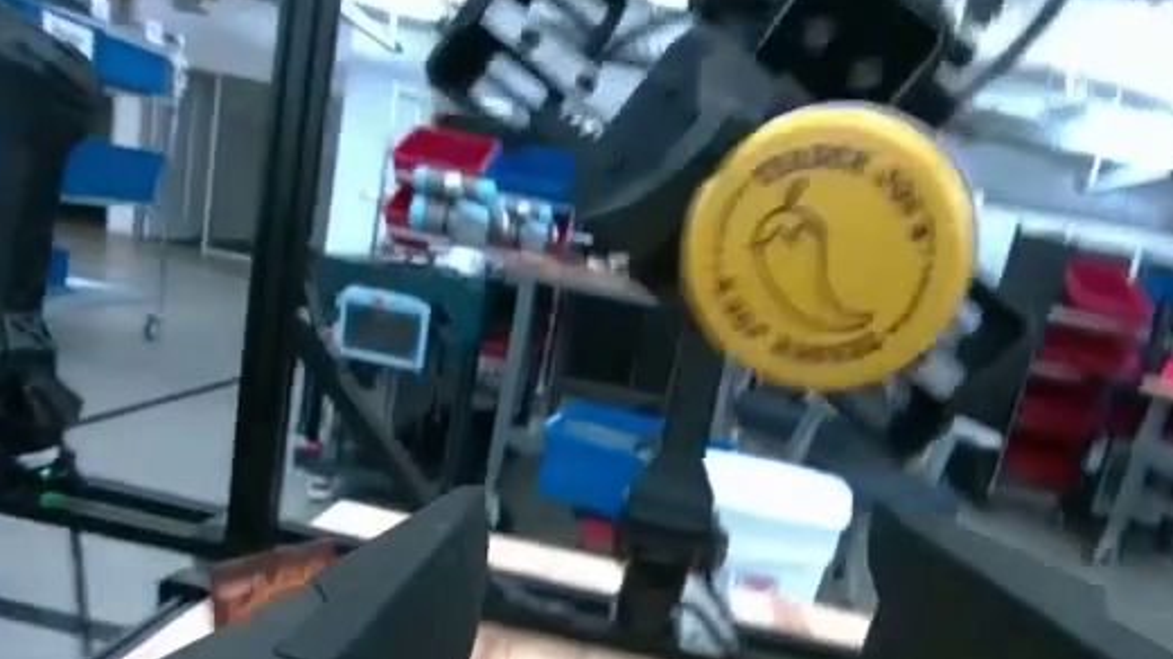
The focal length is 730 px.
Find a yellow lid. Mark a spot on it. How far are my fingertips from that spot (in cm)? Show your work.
Where the fingertips would meet: at (687, 524), depth: about 10.9 cm
Yellow lid: at (828, 235), depth: about 12.2 cm
Ahead = object depth - fingertip depth = 12.2 - 10.9 = 1.3 cm
Right of the fingertips: about 2.5 cm
Down from the fingertips: about -4.6 cm
Straight-line distance = sqrt(ahead^2 + right^2 + down^2) = sqrt(1.3^2 + 2.5^2 + (-4.6)^2) = 5.4 cm
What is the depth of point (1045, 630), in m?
0.070
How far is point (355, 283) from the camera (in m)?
2.539
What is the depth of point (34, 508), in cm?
66.0
